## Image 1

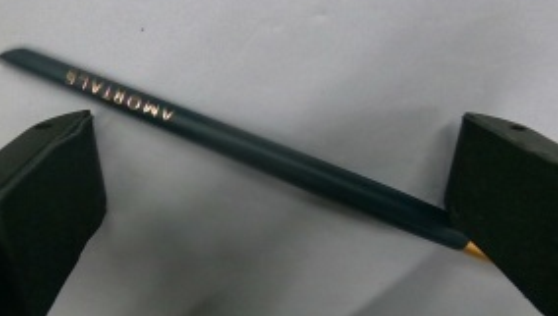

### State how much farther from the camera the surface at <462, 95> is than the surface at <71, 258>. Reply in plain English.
Approximately 1.1 inches.

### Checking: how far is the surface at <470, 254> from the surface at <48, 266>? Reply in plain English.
roughly 3.7 inches

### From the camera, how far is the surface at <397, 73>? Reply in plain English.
That's 3.9 inches.

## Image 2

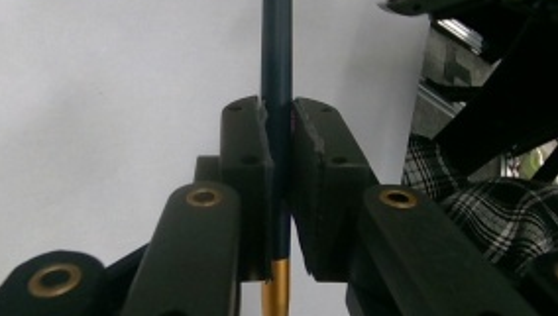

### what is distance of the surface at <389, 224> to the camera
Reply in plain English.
Depth: 2.8 inches.

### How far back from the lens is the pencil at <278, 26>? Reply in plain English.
Its depth is about 4.7 inches.

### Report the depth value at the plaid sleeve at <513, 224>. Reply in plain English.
Around 11.3 inches.

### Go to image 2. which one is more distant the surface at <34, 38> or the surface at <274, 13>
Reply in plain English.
It would be the surface at <34, 38>.

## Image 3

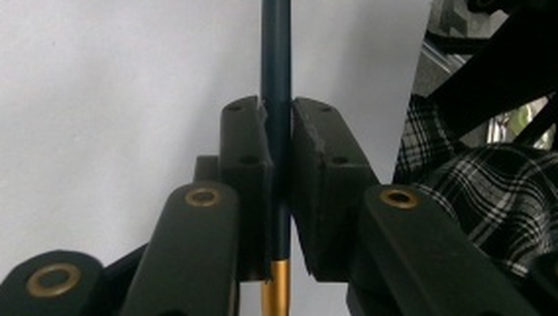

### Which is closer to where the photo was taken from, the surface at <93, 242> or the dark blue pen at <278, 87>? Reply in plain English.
Should be the dark blue pen at <278, 87>.

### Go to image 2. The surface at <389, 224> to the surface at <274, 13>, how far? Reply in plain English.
About 2.8 inches, straight-line.

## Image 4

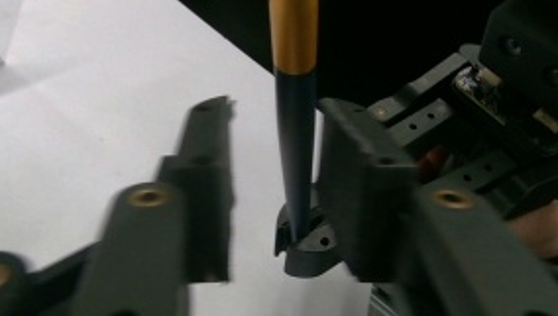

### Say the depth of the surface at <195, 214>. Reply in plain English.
I'd estimate 3.3 inches.

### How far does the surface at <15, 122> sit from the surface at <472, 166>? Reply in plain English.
Best guess: 9.3 inches.

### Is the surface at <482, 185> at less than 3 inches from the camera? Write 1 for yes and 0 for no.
0

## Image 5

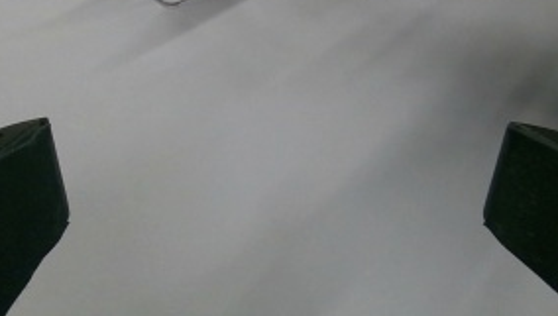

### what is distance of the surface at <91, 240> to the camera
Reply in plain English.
It's 7.0 inches away.

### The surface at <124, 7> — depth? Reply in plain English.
11.3 inches or so.

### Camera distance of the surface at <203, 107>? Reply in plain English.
Somewhere near 9.3 inches.

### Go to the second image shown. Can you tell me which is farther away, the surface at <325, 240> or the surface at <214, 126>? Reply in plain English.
The more distant is the surface at <214, 126>.

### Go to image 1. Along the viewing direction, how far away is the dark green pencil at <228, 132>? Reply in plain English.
Maybe 3.7 inches.

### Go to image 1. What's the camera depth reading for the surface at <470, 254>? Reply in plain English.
Somewhere near 4.2 inches.

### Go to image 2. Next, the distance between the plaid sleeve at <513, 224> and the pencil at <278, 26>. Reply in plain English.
Just about 9.5 inches.

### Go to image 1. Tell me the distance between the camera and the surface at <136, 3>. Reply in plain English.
Roughly 3.6 inches.

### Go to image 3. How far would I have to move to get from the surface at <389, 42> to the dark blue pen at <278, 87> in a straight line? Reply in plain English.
About 6.6 inches, straight-line.

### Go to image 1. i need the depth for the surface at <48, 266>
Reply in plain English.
About 2.6 inches from the camera.

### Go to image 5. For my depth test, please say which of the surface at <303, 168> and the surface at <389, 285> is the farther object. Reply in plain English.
The surface at <303, 168> is further away.

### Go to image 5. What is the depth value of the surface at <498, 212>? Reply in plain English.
Around 3.6 inches.

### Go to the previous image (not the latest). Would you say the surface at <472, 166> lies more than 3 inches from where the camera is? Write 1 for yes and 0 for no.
1

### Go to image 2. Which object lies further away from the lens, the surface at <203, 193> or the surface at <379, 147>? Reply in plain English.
The surface at <379, 147>, it's more distant.

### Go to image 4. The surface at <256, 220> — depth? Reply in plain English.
That's 11.9 inches.

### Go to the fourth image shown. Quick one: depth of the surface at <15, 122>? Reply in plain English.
Close to 9.3 inches.

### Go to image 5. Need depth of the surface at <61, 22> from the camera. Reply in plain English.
Close to 10.6 inches.

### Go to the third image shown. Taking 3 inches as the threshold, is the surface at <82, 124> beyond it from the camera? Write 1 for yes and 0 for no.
1

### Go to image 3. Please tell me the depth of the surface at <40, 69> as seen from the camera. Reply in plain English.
I'd estimate 6.0 inches.

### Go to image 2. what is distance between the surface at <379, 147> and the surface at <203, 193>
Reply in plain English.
The distance is about 7.6 inches.

